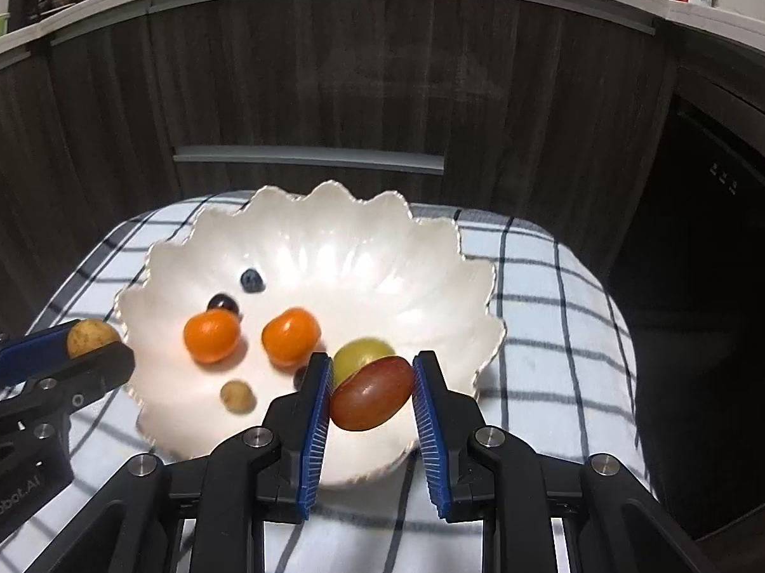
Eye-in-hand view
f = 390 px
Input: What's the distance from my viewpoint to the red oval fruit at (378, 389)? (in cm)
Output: It's roughly 10.9 centimeters from the lens.
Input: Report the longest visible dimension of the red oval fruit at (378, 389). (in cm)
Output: That's around 2.8 centimeters.
